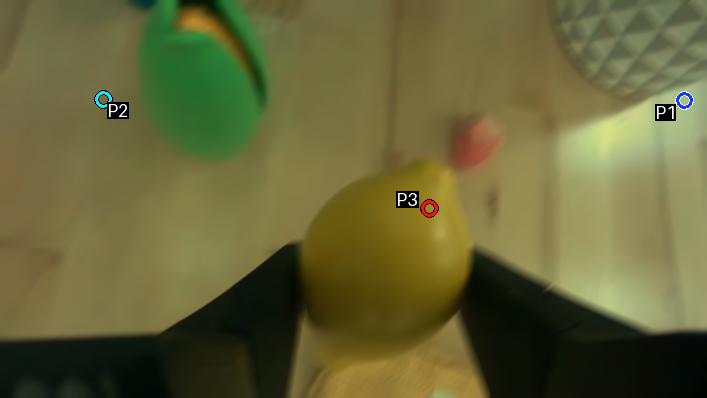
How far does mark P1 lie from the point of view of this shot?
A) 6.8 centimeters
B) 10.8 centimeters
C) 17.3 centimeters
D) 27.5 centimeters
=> D
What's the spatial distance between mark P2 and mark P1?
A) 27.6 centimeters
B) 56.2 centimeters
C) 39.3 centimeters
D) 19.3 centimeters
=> C
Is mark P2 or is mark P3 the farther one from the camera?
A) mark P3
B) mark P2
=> B
